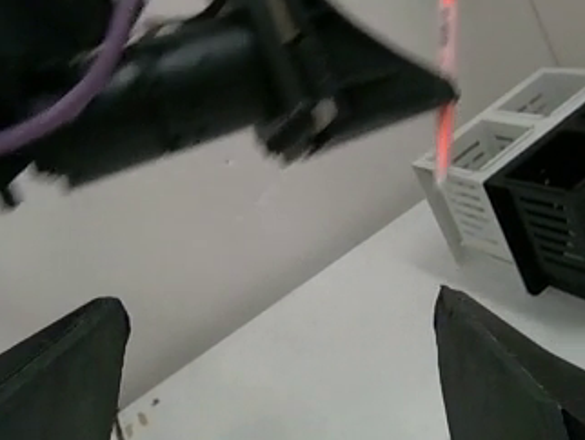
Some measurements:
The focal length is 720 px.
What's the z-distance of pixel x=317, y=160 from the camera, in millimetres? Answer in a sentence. Pixel x=317, y=160 sits 897 millimetres from the camera.
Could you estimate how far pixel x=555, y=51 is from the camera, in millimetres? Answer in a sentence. The camera is separated from pixel x=555, y=51 by 975 millimetres.
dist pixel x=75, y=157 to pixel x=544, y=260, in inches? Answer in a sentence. The 3D distance between pixel x=75, y=157 and pixel x=544, y=260 comes to 17.7 inches.
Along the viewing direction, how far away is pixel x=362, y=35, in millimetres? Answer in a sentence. From the viewpoint of this photo, pixel x=362, y=35 is 360 millimetres away.
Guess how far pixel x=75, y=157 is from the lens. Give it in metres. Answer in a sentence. From the viewpoint of this photo, pixel x=75, y=157 is 0.317 metres away.
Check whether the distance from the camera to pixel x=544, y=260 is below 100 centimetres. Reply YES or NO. YES
